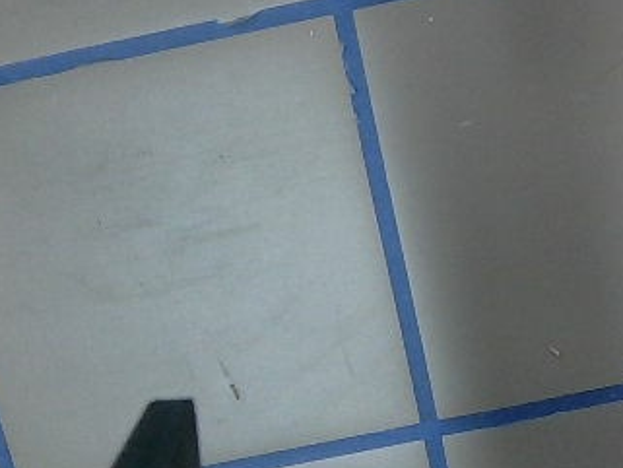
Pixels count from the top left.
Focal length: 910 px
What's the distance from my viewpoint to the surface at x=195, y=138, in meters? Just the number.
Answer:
0.481
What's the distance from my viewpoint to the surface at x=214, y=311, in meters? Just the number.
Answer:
0.502
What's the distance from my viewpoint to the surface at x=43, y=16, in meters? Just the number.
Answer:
0.474
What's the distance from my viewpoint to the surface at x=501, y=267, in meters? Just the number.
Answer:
0.480
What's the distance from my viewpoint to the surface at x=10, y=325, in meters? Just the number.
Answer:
0.516
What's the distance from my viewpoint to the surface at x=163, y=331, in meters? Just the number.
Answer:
0.507
